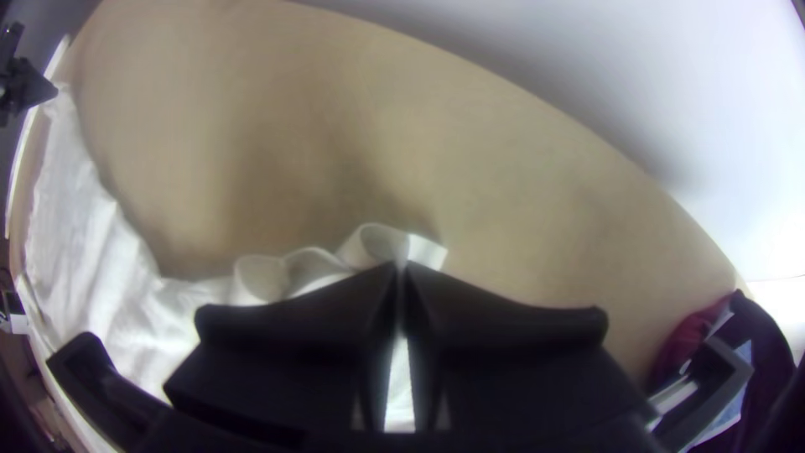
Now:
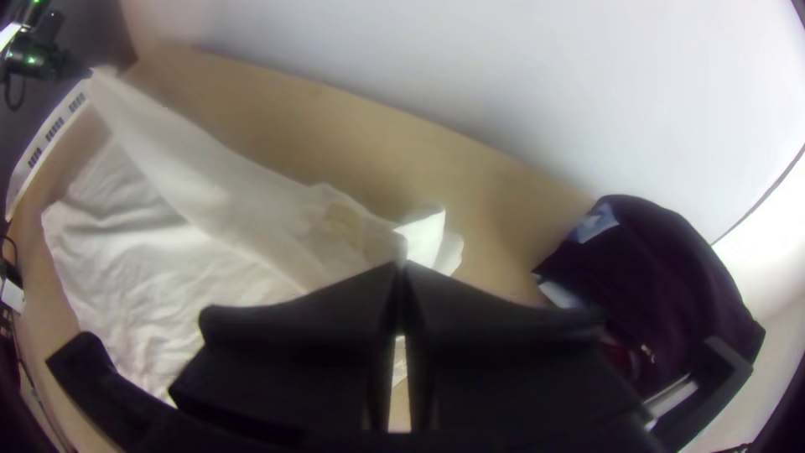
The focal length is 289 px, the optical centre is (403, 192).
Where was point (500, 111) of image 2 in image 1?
[584, 23]
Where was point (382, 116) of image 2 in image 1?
[322, 36]
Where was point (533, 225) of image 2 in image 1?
[618, 327]
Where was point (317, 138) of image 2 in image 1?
[193, 113]
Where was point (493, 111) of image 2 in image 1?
[571, 21]
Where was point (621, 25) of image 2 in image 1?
out of view
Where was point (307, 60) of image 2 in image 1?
out of view
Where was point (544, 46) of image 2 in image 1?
out of view
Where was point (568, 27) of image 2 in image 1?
out of view
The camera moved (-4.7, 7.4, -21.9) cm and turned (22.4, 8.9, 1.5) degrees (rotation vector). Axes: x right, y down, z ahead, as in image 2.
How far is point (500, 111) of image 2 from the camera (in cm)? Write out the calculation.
In image 1: (584, 23)
Lens distortion: too large to triangulate
Depth ≈ 45.7 cm
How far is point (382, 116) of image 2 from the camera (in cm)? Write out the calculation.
In image 1: (322, 36)
Lens distortion: too large to triangulate
Depth ≈ 38.5 cm
